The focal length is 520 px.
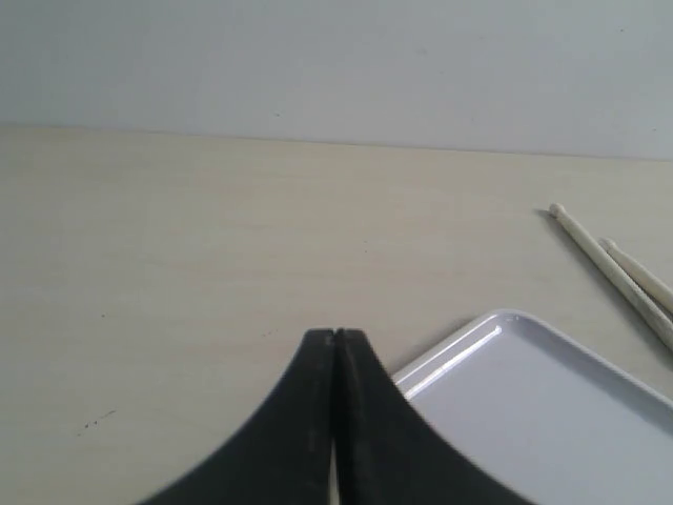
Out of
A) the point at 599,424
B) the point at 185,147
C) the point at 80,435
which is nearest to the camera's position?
the point at 80,435

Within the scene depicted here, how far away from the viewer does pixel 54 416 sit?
310 millimetres

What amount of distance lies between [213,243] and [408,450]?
1.370 ft

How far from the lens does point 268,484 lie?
2.43 inches

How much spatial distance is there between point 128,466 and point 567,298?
1.163ft

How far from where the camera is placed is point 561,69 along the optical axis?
62.7 cm

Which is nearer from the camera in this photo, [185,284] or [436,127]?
[185,284]

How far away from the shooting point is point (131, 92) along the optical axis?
63.6cm

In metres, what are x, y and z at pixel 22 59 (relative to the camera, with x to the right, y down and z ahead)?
(-0.364, -0.198, 0.611)

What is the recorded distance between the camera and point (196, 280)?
425 mm

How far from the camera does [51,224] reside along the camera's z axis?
475 millimetres

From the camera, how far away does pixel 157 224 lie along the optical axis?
488 mm

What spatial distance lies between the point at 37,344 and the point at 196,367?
4.34 inches

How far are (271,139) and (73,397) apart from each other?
1.393 feet

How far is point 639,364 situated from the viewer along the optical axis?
15.10 inches

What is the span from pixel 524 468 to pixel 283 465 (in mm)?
285

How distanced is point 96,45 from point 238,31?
6.50 inches

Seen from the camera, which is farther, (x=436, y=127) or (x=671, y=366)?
(x=436, y=127)

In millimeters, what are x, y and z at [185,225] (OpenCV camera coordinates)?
(-141, -3, 490)

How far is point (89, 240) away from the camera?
0.46 m

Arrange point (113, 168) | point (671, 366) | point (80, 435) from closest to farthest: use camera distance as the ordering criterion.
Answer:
point (80, 435), point (671, 366), point (113, 168)

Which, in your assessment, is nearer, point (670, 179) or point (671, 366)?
point (671, 366)

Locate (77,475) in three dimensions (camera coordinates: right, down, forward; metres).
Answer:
(-0.138, 0.132, 0.280)
